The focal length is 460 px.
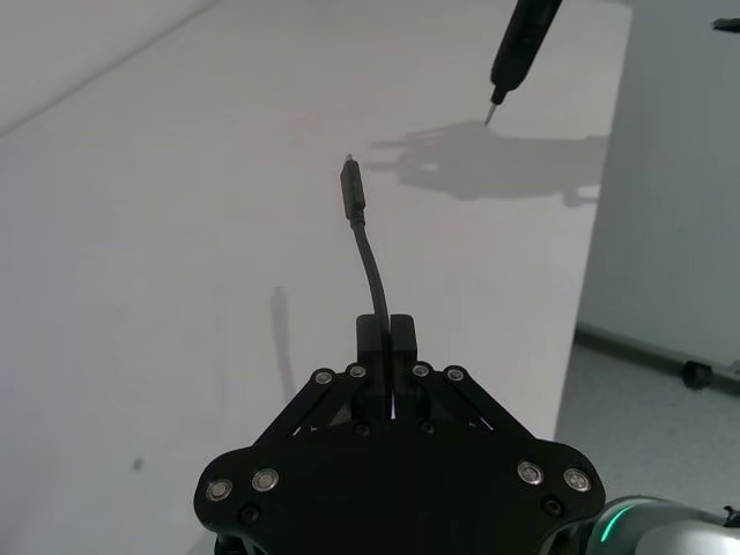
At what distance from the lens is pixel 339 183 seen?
1.102 ft

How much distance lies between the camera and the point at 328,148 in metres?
0.36

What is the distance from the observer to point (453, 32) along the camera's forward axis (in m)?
0.49

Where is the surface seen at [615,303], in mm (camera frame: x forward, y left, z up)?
(1079, -589, -59)

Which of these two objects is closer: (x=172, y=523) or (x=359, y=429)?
(x=359, y=429)

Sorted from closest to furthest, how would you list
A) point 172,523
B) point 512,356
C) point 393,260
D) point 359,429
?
point 359,429, point 172,523, point 512,356, point 393,260

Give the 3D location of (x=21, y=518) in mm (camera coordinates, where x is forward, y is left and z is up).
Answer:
(187, 144, -100)

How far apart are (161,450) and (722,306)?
1143 mm

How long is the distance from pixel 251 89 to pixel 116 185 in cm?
16.6

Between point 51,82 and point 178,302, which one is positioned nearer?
point 178,302

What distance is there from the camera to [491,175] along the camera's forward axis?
0.33 metres

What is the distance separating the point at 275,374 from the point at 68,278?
15.5cm

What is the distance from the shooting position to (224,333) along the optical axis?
0.829 feet

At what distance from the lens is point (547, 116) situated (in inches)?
14.83

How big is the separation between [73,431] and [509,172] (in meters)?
0.31

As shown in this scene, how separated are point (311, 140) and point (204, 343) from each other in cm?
20.0

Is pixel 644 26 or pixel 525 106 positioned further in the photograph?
pixel 644 26

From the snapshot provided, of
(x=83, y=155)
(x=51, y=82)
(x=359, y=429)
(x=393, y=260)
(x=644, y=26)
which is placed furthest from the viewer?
(x=644, y=26)

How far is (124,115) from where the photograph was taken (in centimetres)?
41.9

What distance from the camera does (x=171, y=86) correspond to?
1.490 ft

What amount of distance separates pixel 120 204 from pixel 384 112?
0.22 m

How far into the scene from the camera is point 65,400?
0.22m

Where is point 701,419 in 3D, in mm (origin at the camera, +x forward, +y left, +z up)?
(1123, -829, -350)
